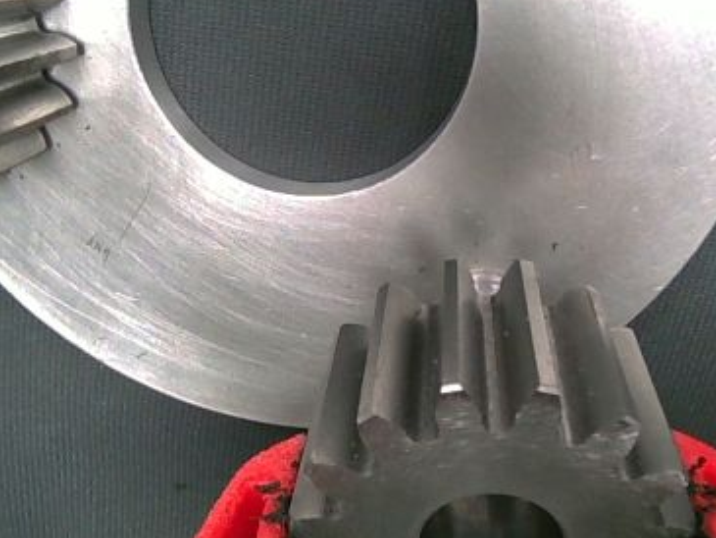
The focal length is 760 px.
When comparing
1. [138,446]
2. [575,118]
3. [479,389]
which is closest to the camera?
[479,389]

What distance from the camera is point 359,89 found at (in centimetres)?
11.8

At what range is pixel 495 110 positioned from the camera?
113 millimetres

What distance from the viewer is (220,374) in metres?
0.14

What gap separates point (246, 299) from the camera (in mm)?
130

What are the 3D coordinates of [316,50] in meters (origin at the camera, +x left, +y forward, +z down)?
(0.006, 0.117, -0.034)

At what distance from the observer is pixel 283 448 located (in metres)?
0.09

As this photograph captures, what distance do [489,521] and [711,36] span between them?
7.4 centimetres

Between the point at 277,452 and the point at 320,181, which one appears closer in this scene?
the point at 277,452

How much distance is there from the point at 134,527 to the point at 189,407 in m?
0.03

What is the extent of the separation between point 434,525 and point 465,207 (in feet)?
0.17

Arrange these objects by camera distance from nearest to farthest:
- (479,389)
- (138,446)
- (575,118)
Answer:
(479,389)
(575,118)
(138,446)

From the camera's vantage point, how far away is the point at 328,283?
0.414ft

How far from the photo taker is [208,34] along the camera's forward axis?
0.388 ft

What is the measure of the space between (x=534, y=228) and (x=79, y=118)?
0.07 m

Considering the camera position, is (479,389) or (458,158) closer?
(479,389)

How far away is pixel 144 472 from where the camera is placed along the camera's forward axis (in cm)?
15.0

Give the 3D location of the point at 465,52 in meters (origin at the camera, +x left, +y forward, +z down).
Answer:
(-0.016, 0.113, -0.033)

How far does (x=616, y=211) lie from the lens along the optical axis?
115 millimetres

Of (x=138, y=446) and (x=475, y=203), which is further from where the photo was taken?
(x=138, y=446)

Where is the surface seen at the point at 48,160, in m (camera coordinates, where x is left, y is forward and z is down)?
(0.049, 0.124, -0.017)
